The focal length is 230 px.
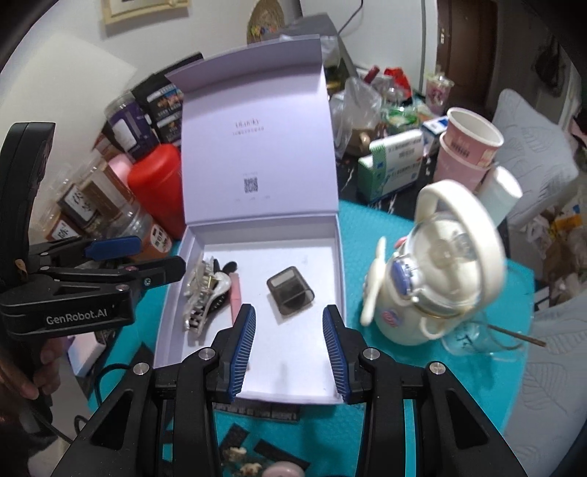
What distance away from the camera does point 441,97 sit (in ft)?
1.349

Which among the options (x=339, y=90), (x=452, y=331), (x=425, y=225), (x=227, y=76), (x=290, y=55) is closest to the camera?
(x=425, y=225)

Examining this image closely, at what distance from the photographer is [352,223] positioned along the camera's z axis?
1.073ft

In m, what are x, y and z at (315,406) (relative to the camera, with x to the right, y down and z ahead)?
(0.031, 0.182, 0.216)

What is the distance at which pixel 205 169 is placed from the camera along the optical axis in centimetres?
29.2

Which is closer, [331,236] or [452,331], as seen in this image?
[452,331]

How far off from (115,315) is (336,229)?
0.837 ft

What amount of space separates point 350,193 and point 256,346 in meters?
0.286

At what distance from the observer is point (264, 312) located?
0.939 feet

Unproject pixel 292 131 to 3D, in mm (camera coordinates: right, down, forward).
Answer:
(4, -154, 263)

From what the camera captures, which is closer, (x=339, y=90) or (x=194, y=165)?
(x=194, y=165)

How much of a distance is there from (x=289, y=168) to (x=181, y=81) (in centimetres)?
22.5

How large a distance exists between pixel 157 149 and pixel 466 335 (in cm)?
47.9

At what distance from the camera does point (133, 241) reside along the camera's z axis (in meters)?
0.176

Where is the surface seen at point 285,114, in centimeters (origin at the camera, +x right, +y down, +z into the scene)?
(-0.4, -17.9, 26.0)

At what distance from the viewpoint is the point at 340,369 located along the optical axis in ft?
0.247

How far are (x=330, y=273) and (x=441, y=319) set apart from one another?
17.2 centimetres

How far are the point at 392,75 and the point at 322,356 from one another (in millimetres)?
738

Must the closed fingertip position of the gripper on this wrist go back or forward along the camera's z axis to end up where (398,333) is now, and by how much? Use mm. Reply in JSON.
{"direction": "forward", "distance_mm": 60}

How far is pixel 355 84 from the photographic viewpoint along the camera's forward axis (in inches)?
11.47

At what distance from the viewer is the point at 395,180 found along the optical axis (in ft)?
1.082

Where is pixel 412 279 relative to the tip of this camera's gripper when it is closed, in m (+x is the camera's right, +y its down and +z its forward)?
(0.082, -0.017, 0.006)

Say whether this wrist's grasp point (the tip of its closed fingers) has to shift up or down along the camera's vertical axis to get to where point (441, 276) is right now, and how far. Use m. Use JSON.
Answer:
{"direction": "up", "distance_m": 0.019}

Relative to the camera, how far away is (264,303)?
292 millimetres

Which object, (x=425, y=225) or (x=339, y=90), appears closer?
(x=425, y=225)

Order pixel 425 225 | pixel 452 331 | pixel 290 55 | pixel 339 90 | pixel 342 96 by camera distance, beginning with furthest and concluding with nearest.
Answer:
pixel 339 90, pixel 342 96, pixel 290 55, pixel 452 331, pixel 425 225

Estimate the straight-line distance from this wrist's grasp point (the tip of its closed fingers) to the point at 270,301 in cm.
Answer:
16.7
